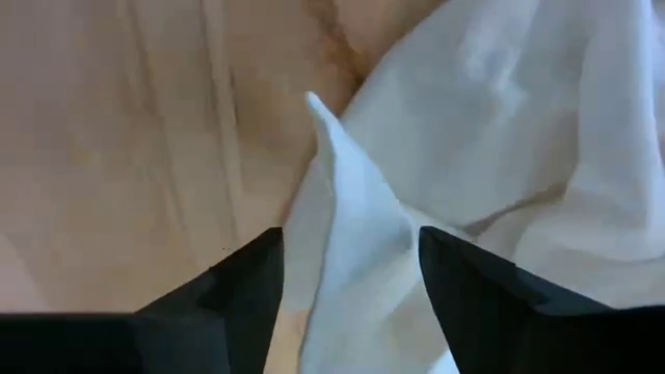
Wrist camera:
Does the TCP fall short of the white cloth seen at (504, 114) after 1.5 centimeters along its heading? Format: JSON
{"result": true}

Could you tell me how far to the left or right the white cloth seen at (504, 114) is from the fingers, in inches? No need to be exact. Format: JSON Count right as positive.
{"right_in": 2}

